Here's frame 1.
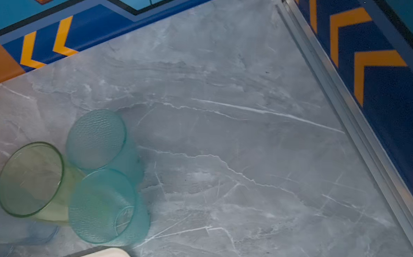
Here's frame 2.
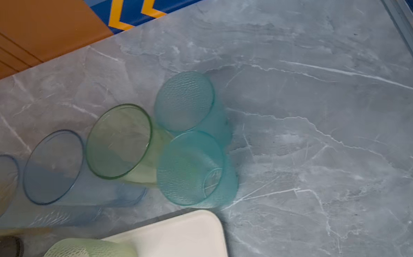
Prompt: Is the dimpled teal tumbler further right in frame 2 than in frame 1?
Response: yes

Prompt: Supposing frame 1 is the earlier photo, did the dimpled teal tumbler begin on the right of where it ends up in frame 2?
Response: no

